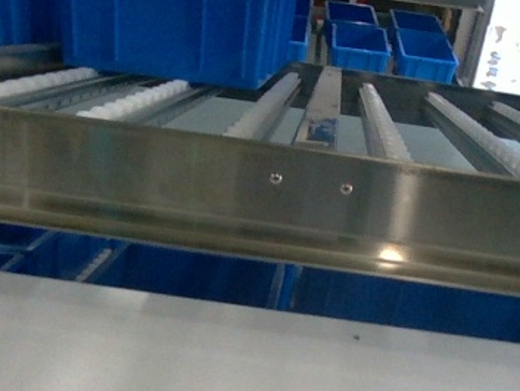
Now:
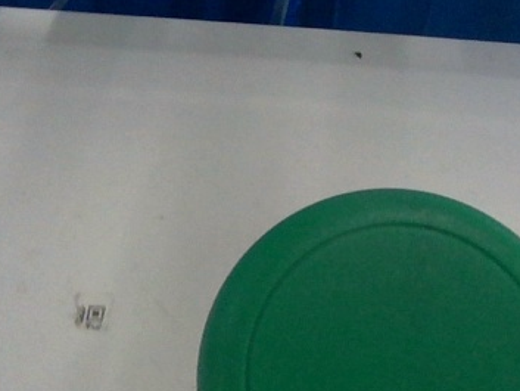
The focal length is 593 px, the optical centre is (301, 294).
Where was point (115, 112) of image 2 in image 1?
[191, 365]
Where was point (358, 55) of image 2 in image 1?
[357, 338]
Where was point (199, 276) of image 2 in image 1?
out of view
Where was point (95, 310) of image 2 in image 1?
out of view
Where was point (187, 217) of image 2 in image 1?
out of view
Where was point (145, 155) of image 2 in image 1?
out of view
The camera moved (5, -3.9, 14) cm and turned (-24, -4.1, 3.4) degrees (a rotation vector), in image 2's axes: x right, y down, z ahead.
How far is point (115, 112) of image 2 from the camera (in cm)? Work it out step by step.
Same point in image 1: (191, 365)
Lens distortion: small
Corrected for the turn = (191, 365) rotated by (24, 4.1, -3.4) degrees = (229, 117)
Parallax in x = 229 - 115 = 114 px
Pixels from centre = 229 - 301 = -72 px
Depth = (focal length * move right - pixels from centre * move ahead) / parallax = (593 * 5 - (-72) * 14) / 114 = (2965 - (-1008)) / 114 = 3973 / 114 = 34.9 cm
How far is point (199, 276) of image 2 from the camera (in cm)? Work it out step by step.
Same point in image 1: out of view, so can't triangulate
Depth by eye ~ 29.1 cm
